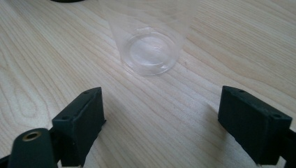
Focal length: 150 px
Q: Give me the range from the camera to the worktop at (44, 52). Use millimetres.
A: approximately 130 mm
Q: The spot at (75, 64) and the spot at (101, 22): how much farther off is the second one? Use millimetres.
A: approximately 25 mm
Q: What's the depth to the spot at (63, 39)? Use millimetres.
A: approximately 138 mm
